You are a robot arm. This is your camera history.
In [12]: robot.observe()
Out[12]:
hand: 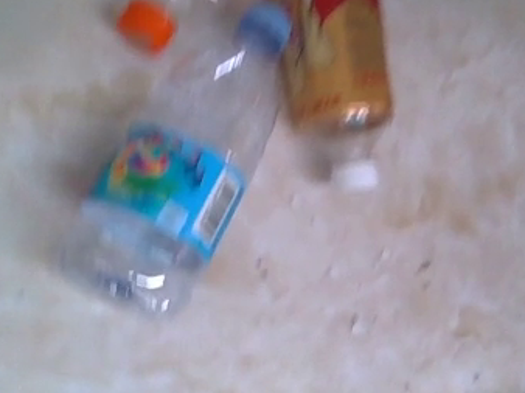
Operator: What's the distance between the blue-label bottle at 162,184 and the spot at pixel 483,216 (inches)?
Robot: 12.1 in.
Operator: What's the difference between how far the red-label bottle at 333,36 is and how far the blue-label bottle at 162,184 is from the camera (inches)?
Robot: 3.0 in.
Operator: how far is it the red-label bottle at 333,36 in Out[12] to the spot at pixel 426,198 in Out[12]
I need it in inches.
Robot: 6.3 in.
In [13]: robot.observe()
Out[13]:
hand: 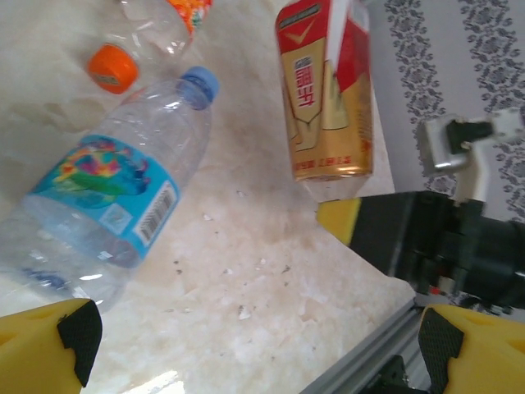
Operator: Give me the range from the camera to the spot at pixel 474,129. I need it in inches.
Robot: 8.7 in.
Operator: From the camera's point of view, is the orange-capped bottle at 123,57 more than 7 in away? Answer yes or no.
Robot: Yes.
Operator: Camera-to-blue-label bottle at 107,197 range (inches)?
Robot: 6.4 in.
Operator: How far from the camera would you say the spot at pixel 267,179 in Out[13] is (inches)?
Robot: 14.4 in.
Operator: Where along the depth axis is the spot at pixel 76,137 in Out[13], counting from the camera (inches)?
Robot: 8.8 in.
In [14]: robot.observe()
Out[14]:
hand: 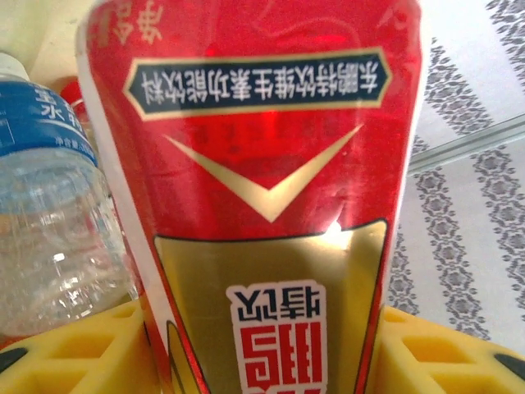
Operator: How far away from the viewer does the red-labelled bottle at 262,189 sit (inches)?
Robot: 2.2 in.
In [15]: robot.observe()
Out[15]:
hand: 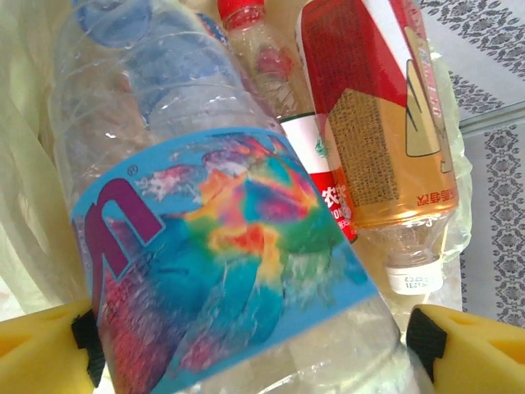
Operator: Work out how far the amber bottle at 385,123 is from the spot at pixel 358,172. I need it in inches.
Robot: 1.2 in.
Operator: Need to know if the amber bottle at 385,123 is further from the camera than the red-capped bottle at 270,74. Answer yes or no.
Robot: No.
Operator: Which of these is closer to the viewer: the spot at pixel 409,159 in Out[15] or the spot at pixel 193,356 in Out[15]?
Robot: The spot at pixel 193,356 in Out[15].
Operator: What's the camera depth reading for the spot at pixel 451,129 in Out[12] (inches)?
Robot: 19.5 in.
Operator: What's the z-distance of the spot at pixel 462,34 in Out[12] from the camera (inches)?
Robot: 20.6 in.
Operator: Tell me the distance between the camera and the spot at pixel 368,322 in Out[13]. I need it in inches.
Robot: 18.8 in.
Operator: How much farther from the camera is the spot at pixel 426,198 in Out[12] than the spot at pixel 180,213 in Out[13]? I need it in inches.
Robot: 7.7 in.
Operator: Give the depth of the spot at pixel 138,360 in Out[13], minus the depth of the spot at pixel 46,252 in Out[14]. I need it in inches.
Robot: 3.1 in.
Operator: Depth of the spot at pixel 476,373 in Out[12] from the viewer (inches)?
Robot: 18.2 in.
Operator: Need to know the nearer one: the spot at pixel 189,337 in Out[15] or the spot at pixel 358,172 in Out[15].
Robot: The spot at pixel 189,337 in Out[15].
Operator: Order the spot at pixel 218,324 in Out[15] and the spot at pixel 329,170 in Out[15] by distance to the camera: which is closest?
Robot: The spot at pixel 218,324 in Out[15].
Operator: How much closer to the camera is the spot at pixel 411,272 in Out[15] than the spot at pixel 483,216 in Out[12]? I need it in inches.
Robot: 12.3 in.
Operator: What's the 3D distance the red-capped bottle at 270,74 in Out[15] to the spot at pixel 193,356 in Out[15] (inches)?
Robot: 7.7 in.
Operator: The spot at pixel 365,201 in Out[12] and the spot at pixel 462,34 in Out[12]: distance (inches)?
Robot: 7.6 in.
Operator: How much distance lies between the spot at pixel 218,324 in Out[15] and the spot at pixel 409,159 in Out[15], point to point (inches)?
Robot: 5.6 in.
